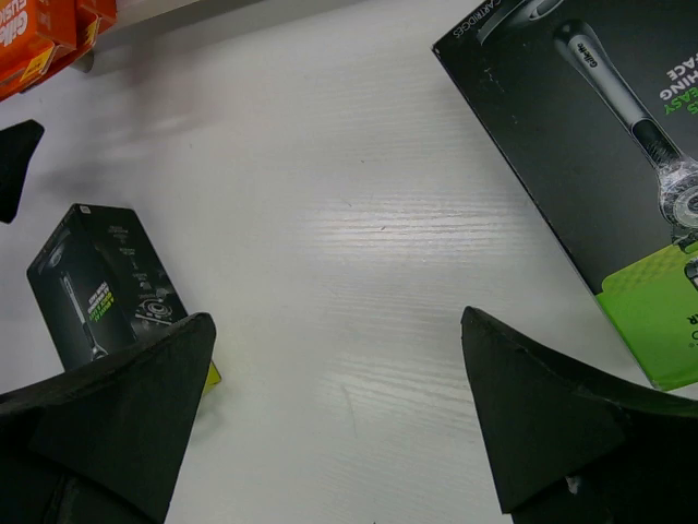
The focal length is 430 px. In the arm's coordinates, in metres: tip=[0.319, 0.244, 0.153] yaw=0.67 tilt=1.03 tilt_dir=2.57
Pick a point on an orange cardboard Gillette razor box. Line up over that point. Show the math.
Orange cardboard Gillette razor box: pixel (35, 26)
Going straight down, the gripper lands at: (444, 309)
Offset right in the picture ≈ -0.209 m
Offset up in the picture ≈ 0.174 m
Picture right, in the arm's axes = (cos(yaw), sin(yaw)) = (cos(0.67), sin(0.67)) = (0.784, 0.621)
Picture up, in the arm's axes = (-sin(yaw), cos(yaw)) = (-0.621, 0.784)
Move = offset right · picture right + offset up · picture up = -0.209 · (0.784, 0.621) + 0.174 · (-0.621, 0.784) = (-0.272, 0.007) m
New position = tip + move = (0.319, 0.244) + (-0.272, 0.007) = (0.047, 0.251) m
Length of the move = √((-0.272)² + 0.007²) = 0.272 m
Lined up already (within 0.02 m)? 0.272 ≥ 0.02, so no
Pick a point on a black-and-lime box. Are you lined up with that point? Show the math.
Black-and-lime box: pixel (105, 294)
Going straight down, the gripper lands at: (444, 309)
Offset right in the picture ≈ -0.244 m
Offset up in the picture ≈ 0.012 m
Picture right, in the arm's axes = (cos(yaw), sin(yaw)) = (cos(0.67), sin(0.67)) = (0.784, 0.621)
Picture up, in the arm's axes = (-sin(yaw), cos(yaw)) = (-0.621, 0.784)
Move = offset right · picture right + offset up · picture up = -0.244 · (0.784, 0.621) + 0.012 · (-0.621, 0.784) = (-0.199, -0.142) m
New position = tip + move = (0.319, 0.244) + (-0.199, -0.142) = (0.120, 0.102) m
Length of the move = √((-0.199)² + (-0.142)²) = 0.244 m
Lined up (within 0.02 m)? 0.244 ≥ 0.02, so no
